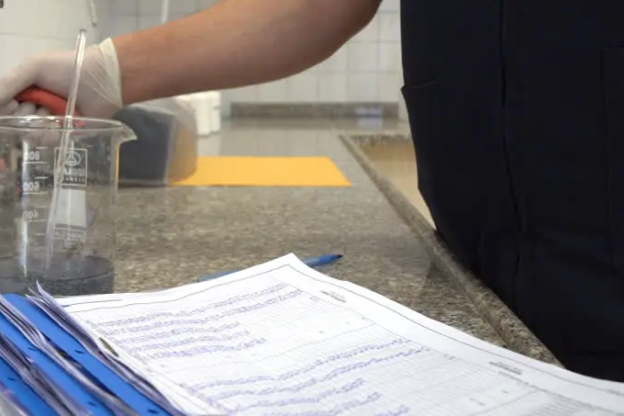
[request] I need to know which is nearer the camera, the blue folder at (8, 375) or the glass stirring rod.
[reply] The blue folder
